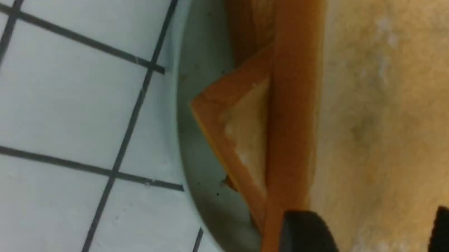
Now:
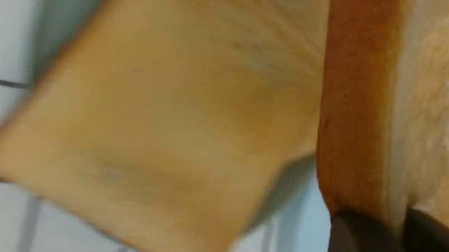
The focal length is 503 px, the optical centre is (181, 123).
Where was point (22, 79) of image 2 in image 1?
hidden
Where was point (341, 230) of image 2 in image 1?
on the gripper
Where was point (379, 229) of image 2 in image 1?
on the gripper
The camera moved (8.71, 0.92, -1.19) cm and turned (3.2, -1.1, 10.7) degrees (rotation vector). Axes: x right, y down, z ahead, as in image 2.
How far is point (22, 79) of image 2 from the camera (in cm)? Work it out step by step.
Same point in image 1: hidden, so can't triangulate
Depth by eye ≈ 21.4 cm
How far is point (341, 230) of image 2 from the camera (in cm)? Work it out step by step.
Same point in image 1: it moves with the camera, so can't triangulate
Depth by eye ≈ 10.8 cm
